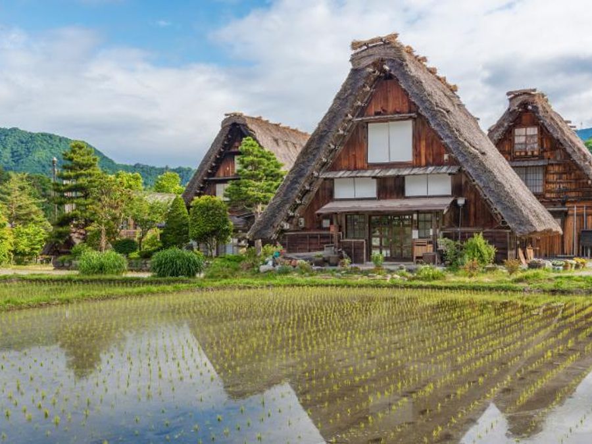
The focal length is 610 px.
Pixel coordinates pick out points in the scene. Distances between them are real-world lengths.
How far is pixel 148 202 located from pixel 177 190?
20925 mm

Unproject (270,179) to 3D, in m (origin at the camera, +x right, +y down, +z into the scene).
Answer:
(-1.19, -1.93, 28.08)

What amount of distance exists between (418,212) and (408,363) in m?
14.0

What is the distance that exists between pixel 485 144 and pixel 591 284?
9.39 meters

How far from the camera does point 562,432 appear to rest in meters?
5.21

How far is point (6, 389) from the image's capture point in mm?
6740

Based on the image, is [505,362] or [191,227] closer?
[505,362]

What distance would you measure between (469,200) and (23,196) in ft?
97.3

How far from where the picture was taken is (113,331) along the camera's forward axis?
10.4 metres

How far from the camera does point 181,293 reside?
16.4 meters

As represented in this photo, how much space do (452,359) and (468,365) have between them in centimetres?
33

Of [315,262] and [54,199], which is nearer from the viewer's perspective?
[315,262]

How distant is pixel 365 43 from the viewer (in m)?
22.6

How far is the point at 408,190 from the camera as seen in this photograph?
72.1ft

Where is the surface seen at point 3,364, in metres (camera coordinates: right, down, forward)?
(-3.88, 1.89, 7.99)

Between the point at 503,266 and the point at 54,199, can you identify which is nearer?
the point at 503,266

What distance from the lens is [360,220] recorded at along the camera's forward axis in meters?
22.2

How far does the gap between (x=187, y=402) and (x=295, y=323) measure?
15.8ft

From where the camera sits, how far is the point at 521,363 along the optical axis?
7577 mm

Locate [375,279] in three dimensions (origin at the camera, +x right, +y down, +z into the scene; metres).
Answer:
(2.26, 1.64, 17.67)

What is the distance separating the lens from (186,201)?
31.5 m

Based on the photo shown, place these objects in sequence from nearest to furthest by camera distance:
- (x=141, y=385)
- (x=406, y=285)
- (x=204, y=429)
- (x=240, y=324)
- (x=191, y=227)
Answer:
(x=204, y=429) < (x=141, y=385) < (x=240, y=324) < (x=406, y=285) < (x=191, y=227)

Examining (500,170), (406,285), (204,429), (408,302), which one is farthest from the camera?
(500,170)
